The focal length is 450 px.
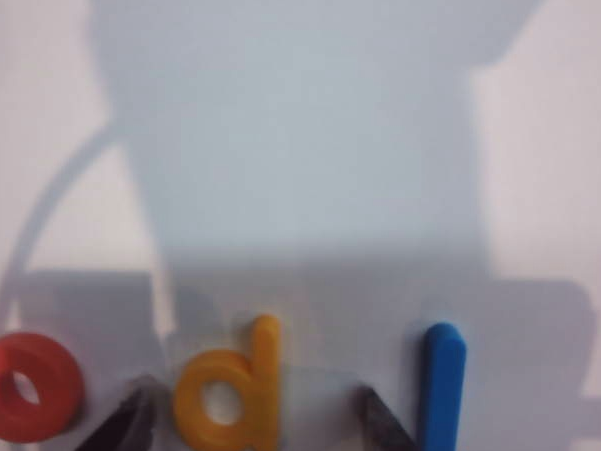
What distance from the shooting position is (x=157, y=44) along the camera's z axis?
8.6cm

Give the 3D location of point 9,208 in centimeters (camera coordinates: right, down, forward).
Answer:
(-6.0, -0.4, 9.4)

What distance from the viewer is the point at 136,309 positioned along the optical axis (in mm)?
99

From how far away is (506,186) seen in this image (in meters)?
0.090

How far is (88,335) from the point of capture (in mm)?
101

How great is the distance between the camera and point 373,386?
101 mm

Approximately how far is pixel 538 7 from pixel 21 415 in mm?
133

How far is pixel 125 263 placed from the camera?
3.79 inches

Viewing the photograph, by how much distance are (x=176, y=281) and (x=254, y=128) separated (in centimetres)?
3.6

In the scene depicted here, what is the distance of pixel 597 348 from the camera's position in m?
0.098

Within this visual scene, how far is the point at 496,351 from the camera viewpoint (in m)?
0.098

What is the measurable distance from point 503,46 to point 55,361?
110 mm

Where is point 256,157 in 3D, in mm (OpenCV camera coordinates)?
(-9, -14, 90)

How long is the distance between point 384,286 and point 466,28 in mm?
52

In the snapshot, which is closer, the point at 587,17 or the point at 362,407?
the point at 587,17

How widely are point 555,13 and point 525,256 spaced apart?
46 millimetres

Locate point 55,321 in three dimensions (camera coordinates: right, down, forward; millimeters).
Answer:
(-54, 21, 100)

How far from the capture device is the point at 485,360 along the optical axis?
0.099 meters

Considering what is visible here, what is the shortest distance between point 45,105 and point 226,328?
5.8 centimetres
